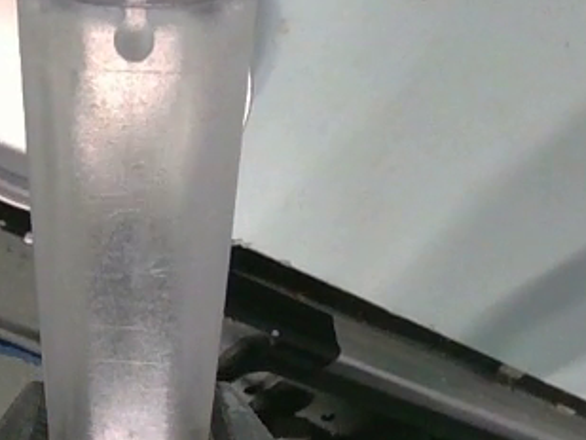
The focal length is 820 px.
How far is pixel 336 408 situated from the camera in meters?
0.339

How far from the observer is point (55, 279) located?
0.096m

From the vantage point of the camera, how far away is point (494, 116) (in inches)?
9.60

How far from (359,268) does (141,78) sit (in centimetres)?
20.9

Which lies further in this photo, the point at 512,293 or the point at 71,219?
the point at 512,293

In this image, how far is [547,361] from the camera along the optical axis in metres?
0.345

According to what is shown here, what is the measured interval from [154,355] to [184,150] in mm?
29

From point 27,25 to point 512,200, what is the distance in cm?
21.2

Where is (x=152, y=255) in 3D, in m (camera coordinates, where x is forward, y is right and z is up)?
(0.095, -0.017, -0.004)

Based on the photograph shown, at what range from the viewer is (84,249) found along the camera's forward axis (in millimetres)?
93

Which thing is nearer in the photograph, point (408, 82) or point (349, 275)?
point (408, 82)

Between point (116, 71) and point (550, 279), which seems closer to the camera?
point (116, 71)

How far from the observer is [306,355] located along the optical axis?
317 mm

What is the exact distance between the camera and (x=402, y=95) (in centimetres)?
23.4

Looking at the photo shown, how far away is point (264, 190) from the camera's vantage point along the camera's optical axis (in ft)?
0.831

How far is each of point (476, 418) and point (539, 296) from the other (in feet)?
0.274

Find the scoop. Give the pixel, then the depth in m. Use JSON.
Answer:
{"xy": [133, 321], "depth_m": 0.100}

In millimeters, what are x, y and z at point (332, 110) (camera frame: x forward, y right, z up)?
(234, 10, 29)
